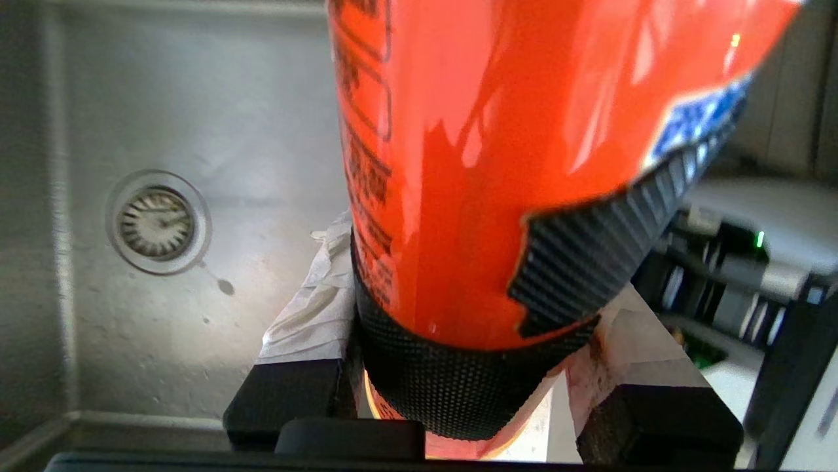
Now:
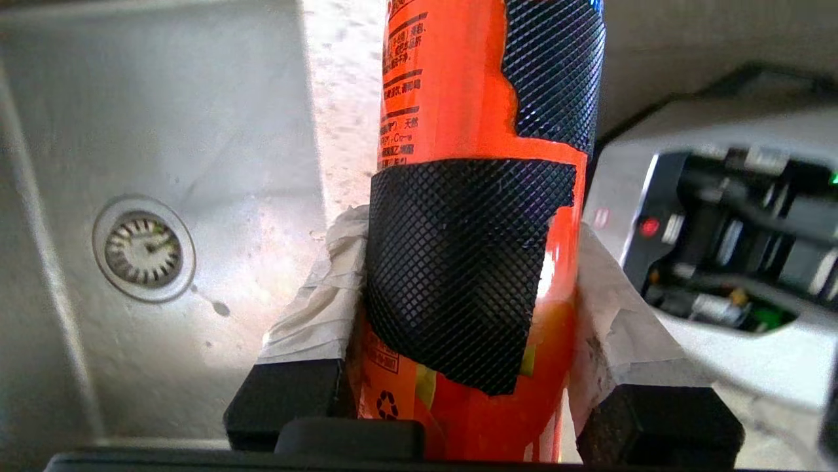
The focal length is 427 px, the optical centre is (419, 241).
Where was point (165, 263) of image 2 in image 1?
[174, 239]
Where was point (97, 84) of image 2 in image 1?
[143, 68]
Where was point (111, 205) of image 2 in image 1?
[134, 178]
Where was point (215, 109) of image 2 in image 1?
[251, 103]
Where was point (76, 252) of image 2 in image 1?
[90, 218]
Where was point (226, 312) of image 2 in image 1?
[230, 290]
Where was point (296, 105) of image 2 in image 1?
[324, 110]
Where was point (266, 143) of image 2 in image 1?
[292, 139]
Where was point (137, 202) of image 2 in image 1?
[161, 178]
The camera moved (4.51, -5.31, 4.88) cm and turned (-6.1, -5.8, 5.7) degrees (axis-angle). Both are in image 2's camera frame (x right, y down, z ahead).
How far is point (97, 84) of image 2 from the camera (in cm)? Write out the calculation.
In image 1: (143, 68)
Lens distortion: small
With the camera's turn undone = (143, 68) rotated by (6.1, 5.8, -5.7) degrees = (173, 51)
Disparity in x = 173 − 97 = 76 px
Pixels from centre = 173 − 419 = -246 px
Depth = (focal length × move right − pixels from centre × move ahead) ÷ disparity = (427 × 4.51 − (-246) × 4.88) ÷ 76 = (1925.77 − (-1200.48)) ÷ 76 = 3126.25 ÷ 76 = 41.1 cm
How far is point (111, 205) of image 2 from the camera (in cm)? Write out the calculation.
In image 1: (134, 178)
Lens distortion: small
With the camera's turn undone = (134, 178) rotated by (6.1, 5.8, -5.7) degrees = (182, 162)
Disparity in x = 182 − 111 = 71 px
Pixels from centre = 182 − 419 = -237 px
Depth = (focal length × move right − pixels from centre × move ahead) ÷ disparity = (427 × 4.51 − (-237) × 4.88) ÷ 71 = (1925.77 − (-1156.56)) ÷ 71 = 3082.33 ÷ 71 = 43.4 cm
